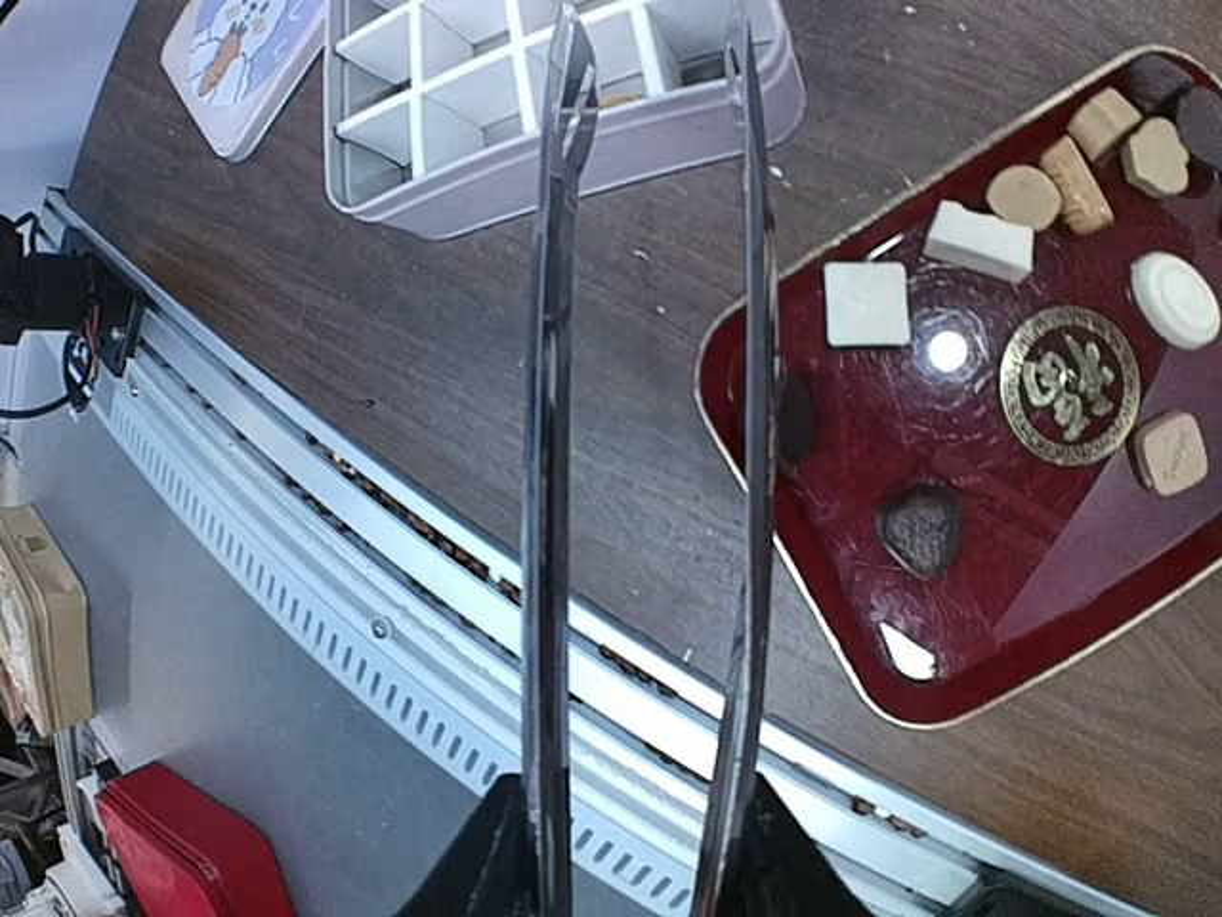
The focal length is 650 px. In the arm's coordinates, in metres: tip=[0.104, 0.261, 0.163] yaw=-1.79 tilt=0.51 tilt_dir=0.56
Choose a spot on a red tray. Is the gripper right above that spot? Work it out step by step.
Red tray: pixel (1068, 633)
Where the gripper would land: (780, 576)
Gap right in the image ≈ 0.109 m
Gap up in the image ≈ -0.018 m
Image right, in the arm's axes = (cos(yaw), sin(yaw)) = (cos(-1.79), sin(-1.79)) = (-0.217, -0.976)
Image up, in the arm's axes = (-sin(yaw), cos(yaw)) = (0.976, -0.217)
Move = gap right × image right + gap up × image up = 0.109 × (-0.217, -0.976) + (-0.018) × (0.976, -0.217) = (-0.041, -0.102) m
Goal = tip + move = (0.104, 0.261) + (-0.041, -0.102) = (0.063, 0.159) m
Length of the move = √((-0.041)² + (-0.102)²) = 0.110 m
Lined up (within 0.02 m)? 0.110 ≥ 0.02, so no
